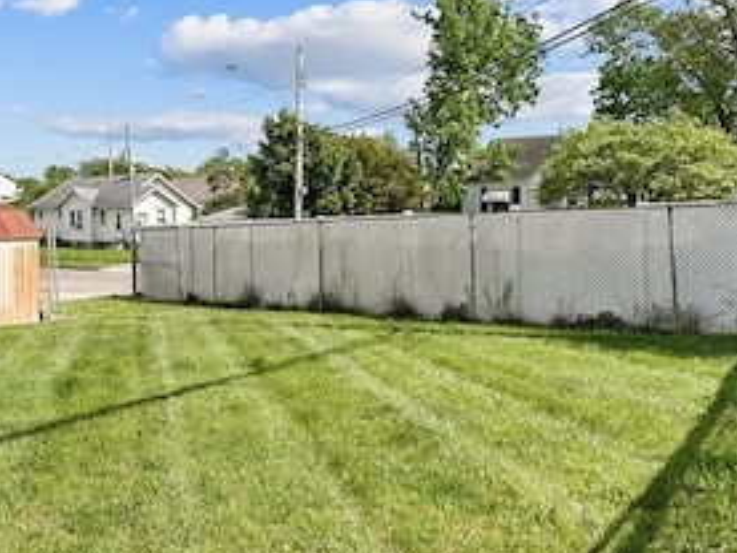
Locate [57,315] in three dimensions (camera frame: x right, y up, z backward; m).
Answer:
(-6.10, -0.78, -14.33)

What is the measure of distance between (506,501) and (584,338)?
627 cm

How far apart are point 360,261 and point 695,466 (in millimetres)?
9666

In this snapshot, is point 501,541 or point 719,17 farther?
point 719,17

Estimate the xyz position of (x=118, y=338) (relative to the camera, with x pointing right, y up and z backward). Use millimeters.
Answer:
(-3396, -852, -10066)

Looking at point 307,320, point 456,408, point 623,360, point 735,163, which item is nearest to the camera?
point 456,408

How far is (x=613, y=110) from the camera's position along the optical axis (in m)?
35.7

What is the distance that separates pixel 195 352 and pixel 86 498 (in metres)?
4.93

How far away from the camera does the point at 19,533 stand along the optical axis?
3571 mm

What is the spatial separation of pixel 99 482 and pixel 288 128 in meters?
26.1

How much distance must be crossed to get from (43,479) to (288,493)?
144 centimetres

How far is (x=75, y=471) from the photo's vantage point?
448cm

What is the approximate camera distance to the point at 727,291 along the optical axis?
1076 cm

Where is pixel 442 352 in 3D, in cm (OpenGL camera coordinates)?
(71, -80, -882)

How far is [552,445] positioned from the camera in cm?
518

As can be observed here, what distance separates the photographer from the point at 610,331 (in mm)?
11295

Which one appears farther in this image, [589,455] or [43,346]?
[43,346]

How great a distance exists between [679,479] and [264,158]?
26502mm

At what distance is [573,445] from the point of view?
17.0ft

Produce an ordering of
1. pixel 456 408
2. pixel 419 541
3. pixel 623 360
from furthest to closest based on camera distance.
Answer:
1. pixel 623 360
2. pixel 456 408
3. pixel 419 541

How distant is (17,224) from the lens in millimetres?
13141

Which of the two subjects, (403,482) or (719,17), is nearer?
(403,482)

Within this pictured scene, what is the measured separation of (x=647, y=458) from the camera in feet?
16.0
